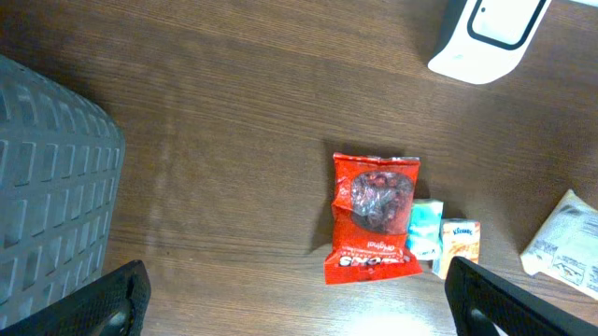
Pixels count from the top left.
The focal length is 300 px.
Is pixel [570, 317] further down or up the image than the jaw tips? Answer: Down
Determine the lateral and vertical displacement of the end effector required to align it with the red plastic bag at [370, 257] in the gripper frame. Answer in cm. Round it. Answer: Right 8 cm / down 18 cm
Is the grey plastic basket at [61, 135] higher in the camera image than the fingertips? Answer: Yes
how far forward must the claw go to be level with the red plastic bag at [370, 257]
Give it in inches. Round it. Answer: Around 8 in
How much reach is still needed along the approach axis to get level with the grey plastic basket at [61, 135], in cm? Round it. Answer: Around 12 cm
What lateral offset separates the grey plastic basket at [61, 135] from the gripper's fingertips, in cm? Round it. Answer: Left 16 cm
